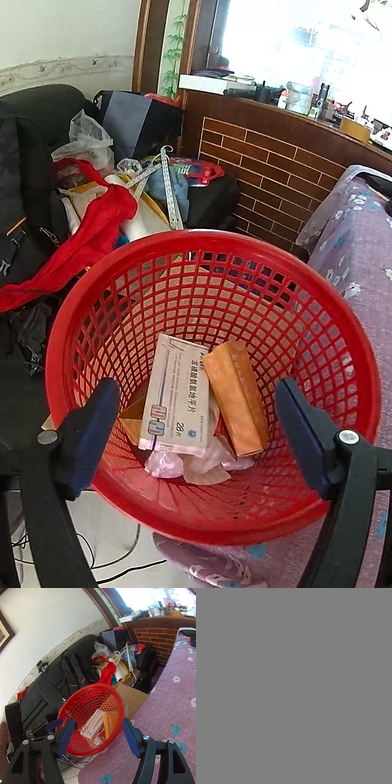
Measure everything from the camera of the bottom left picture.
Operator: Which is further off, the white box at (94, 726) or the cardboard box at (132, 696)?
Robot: The cardboard box
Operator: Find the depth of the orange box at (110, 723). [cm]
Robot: Approx. 26.7cm
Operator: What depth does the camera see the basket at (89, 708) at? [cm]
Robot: Approx. 33.9cm
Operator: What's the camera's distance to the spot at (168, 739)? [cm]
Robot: Approx. 11.2cm
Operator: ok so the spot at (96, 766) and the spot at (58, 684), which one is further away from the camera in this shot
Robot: The spot at (58, 684)
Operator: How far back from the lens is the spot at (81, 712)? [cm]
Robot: Approx. 32.6cm
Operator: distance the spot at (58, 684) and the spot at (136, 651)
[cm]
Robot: Approx. 88.6cm
